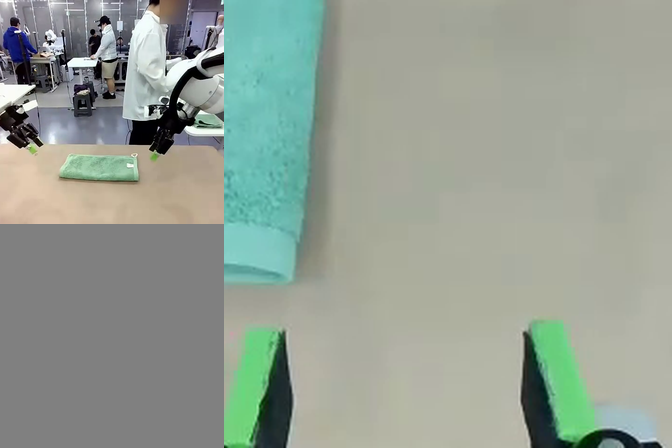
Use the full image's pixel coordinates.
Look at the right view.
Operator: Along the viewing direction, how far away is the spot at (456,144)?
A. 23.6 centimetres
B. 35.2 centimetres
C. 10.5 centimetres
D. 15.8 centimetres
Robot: B. 35.2 centimetres
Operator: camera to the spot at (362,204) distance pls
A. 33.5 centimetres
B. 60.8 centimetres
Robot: A. 33.5 centimetres
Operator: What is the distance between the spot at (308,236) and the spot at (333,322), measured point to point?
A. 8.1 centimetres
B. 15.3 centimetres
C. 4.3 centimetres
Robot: C. 4.3 centimetres
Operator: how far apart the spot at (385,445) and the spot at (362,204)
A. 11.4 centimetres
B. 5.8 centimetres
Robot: A. 11.4 centimetres
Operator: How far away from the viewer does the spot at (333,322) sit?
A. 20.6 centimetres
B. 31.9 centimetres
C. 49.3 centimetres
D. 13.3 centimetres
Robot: B. 31.9 centimetres
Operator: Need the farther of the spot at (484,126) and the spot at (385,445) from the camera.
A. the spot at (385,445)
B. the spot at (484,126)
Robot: B. the spot at (484,126)
